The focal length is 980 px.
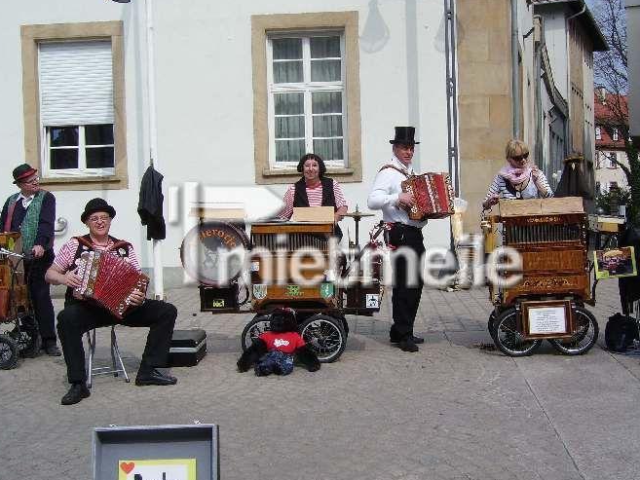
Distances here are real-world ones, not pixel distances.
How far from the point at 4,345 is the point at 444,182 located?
13.3 ft

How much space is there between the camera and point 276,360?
791cm

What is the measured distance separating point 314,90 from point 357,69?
800mm

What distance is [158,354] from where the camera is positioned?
307 inches

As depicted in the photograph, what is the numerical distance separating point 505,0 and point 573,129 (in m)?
27.7

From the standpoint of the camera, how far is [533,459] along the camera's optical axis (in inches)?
213

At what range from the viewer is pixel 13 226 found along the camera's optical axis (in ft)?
30.0

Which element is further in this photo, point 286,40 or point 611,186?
point 611,186

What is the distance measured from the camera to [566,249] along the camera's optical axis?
813 cm

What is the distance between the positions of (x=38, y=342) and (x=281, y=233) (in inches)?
105

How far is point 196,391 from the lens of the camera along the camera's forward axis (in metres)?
7.48

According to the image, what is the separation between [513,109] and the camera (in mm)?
14638

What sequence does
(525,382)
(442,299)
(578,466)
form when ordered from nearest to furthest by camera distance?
(578,466) → (525,382) → (442,299)

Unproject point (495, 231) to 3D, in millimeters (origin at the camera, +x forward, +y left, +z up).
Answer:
(8262, -1479, 74)

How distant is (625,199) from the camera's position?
45.4m

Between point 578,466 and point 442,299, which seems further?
point 442,299

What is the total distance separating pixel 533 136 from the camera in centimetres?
2214

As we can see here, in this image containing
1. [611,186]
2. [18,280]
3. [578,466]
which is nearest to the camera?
[578,466]

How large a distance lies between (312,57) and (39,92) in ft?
13.4

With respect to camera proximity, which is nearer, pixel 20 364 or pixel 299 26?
pixel 20 364

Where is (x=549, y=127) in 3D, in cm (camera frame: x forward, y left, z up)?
(3028, -712, 350)

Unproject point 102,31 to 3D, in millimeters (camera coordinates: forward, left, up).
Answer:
(14346, 3152, 3026)

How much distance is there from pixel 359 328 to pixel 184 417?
4.04 m
